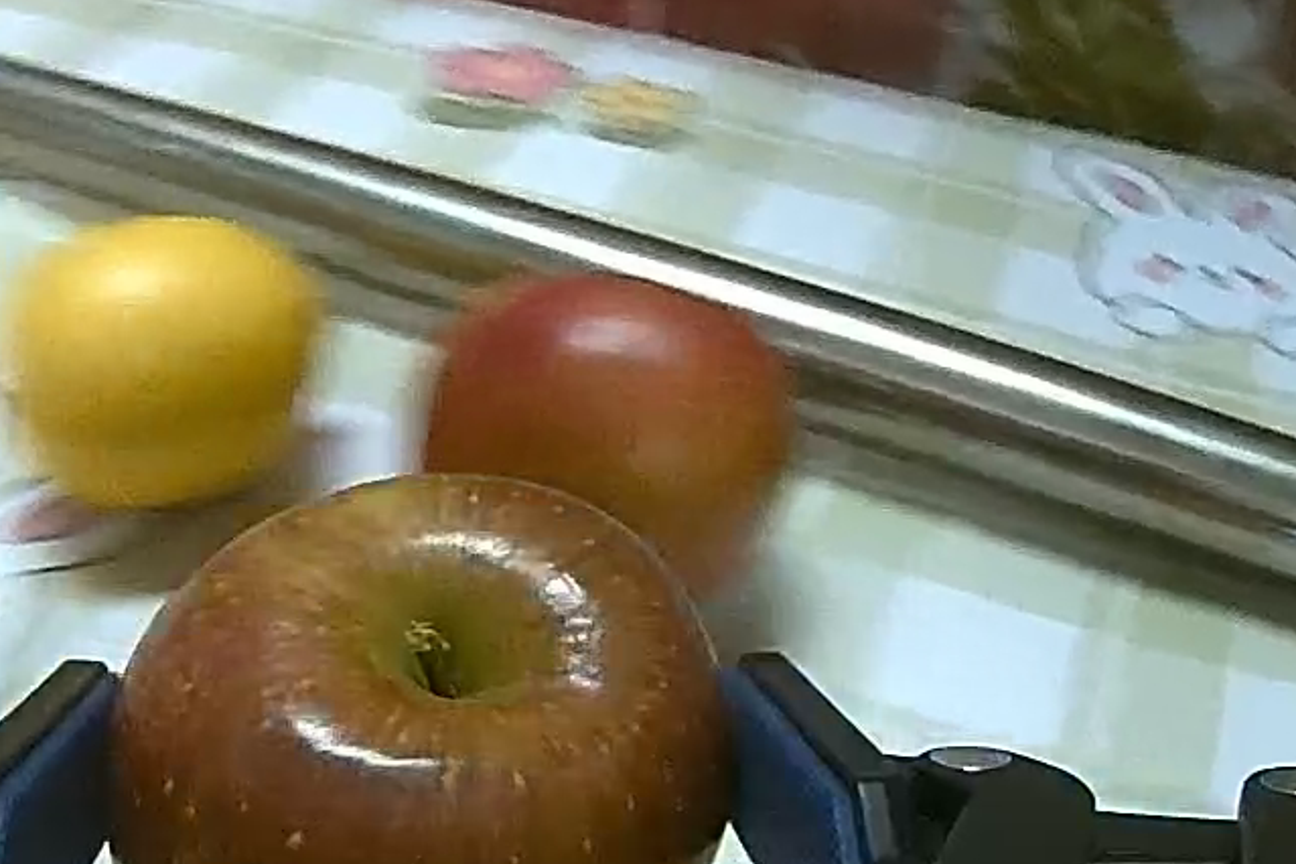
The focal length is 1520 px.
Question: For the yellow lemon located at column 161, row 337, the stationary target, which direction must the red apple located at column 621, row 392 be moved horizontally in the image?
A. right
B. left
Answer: B

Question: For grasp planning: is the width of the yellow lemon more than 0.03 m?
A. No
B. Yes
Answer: B

